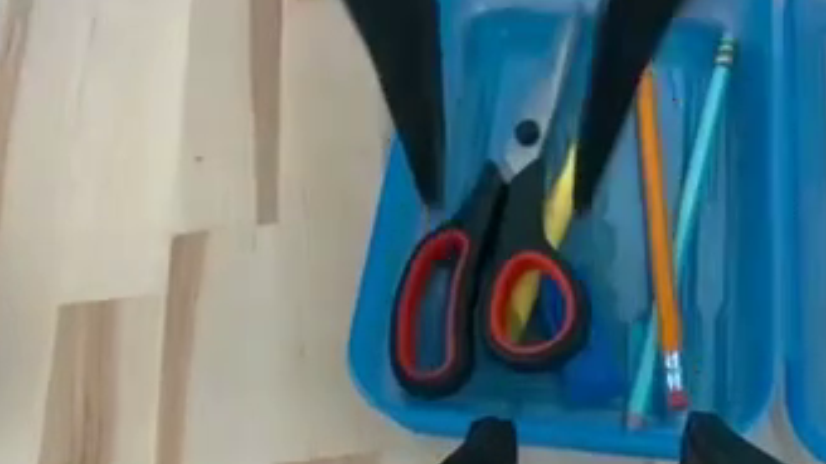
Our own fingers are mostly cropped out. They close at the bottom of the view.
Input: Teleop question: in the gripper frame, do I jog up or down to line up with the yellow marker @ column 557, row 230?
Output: down
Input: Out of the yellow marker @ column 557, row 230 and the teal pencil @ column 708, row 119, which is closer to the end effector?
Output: yellow marker
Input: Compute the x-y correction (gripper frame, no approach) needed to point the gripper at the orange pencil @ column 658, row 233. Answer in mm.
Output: 42 right and 25 down
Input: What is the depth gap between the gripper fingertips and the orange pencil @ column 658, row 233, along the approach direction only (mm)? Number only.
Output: 209
